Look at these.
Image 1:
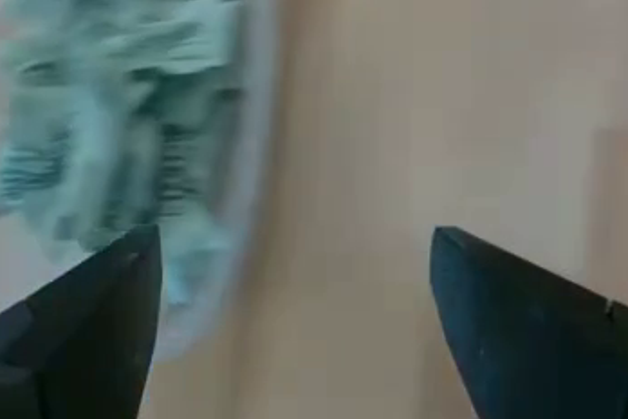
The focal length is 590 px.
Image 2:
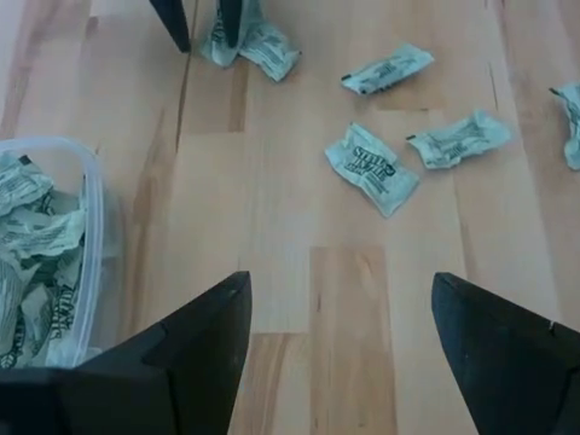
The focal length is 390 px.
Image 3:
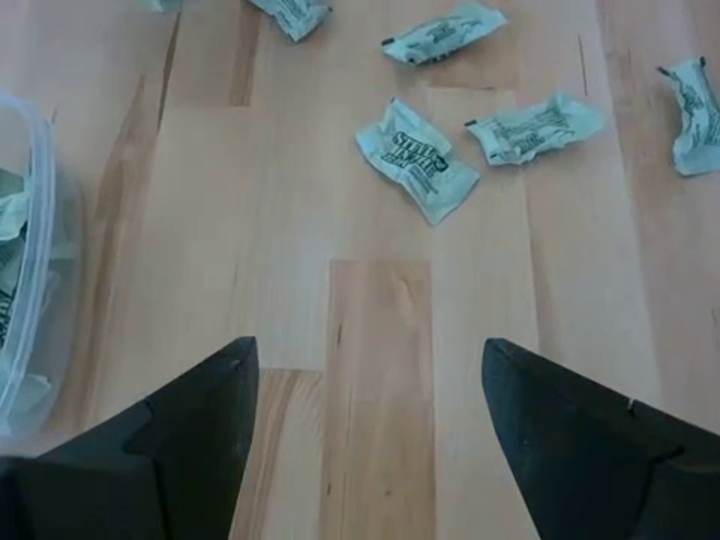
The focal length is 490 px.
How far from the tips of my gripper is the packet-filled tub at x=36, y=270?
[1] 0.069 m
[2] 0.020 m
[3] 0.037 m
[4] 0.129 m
[4]
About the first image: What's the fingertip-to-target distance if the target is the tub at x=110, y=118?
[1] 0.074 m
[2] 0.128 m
[1]
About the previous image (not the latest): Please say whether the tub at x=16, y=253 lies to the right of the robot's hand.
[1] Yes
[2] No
[2]
